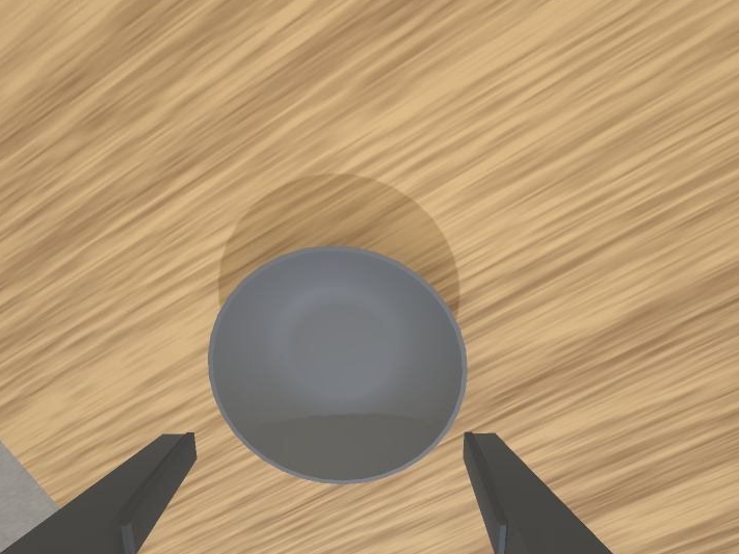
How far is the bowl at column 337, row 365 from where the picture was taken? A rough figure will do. 28 centimetres
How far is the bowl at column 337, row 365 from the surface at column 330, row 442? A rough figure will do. 5 centimetres
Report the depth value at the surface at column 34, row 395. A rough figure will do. 30 centimetres
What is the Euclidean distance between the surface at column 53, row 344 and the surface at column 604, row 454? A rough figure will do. 39 centimetres
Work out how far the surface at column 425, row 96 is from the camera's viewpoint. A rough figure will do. 24 centimetres
